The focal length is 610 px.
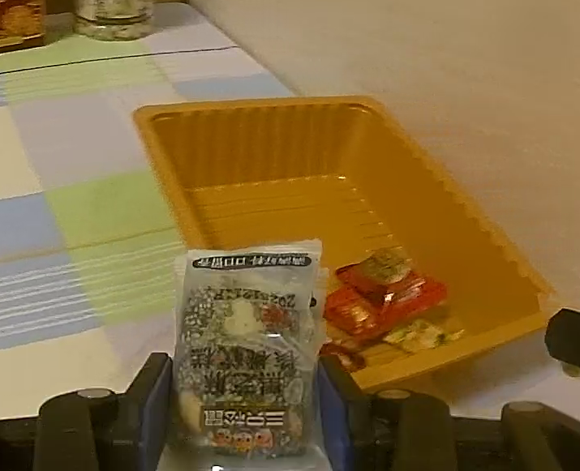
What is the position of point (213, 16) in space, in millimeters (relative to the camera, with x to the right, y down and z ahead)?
(-97, -284, 749)

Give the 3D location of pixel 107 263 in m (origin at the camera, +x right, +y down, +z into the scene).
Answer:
(-0.124, 0.020, 0.401)

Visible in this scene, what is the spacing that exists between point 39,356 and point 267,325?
9.09 inches

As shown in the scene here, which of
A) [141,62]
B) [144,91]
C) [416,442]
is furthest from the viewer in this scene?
[141,62]

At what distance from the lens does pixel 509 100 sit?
16.66 inches

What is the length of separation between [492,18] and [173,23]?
444 millimetres

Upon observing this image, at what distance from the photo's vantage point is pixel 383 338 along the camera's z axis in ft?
1.27

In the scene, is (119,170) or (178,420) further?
(119,170)

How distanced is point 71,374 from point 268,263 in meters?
0.21

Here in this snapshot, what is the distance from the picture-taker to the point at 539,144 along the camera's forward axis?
0.41 m

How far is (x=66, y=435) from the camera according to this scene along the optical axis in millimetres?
86

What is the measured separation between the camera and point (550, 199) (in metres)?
0.41

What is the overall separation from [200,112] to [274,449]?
347mm

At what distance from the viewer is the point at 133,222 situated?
0.44 metres

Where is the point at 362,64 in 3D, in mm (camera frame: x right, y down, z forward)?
(68, -158, 547)

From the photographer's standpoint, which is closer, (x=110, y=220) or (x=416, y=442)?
(x=416, y=442)

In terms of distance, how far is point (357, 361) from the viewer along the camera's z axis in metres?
0.36

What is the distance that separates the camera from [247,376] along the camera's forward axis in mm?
147

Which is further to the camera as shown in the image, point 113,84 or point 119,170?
point 113,84

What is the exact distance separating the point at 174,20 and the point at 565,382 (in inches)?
24.16

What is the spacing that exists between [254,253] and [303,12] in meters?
0.49

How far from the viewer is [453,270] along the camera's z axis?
426mm

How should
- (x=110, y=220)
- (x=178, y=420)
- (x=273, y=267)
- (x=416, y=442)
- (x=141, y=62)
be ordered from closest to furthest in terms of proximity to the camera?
(x=416, y=442) < (x=178, y=420) < (x=273, y=267) < (x=110, y=220) < (x=141, y=62)
